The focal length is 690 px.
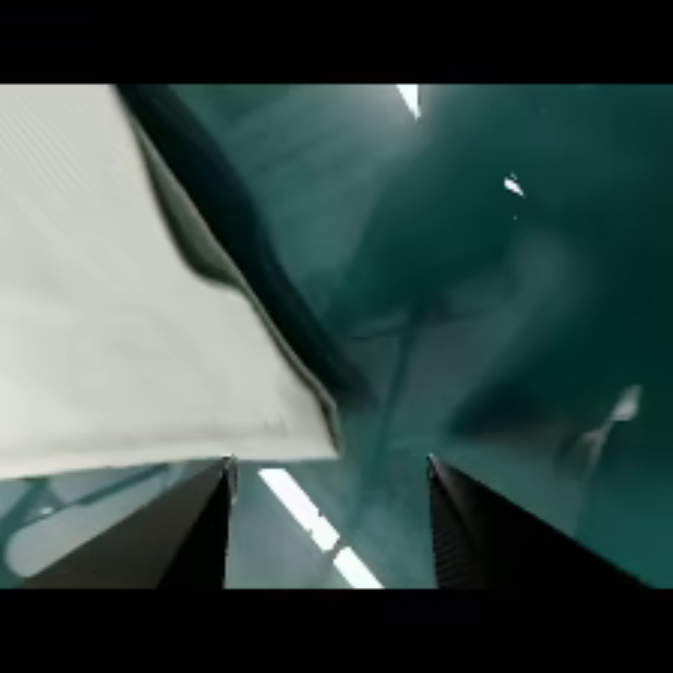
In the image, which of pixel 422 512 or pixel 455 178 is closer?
pixel 455 178

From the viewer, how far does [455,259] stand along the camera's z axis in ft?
0.497

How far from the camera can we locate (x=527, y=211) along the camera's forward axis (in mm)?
139

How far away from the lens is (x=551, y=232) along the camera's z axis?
0.458 ft

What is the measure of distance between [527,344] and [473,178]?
0.134ft

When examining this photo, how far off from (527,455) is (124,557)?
0.110 metres

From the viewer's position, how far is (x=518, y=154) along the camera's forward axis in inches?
5.23

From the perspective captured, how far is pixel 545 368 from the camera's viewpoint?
15.9 centimetres

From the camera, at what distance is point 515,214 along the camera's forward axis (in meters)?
0.140

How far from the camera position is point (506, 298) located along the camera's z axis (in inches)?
5.99

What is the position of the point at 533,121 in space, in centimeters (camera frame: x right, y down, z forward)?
(4.5, -4.7, 12.9)

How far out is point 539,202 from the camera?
0.449 ft

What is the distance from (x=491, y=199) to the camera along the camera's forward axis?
14.0 centimetres

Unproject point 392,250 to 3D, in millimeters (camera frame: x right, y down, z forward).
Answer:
(23, -28, 156)

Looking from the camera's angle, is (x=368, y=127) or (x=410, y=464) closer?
(x=368, y=127)

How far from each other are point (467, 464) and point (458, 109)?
9.6cm

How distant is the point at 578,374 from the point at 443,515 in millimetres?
45

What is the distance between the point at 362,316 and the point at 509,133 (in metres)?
0.056

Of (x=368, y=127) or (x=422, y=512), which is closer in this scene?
(x=368, y=127)

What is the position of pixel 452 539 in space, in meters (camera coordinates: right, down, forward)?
(0.036, 0.038, 0.157)

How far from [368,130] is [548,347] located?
6.2cm
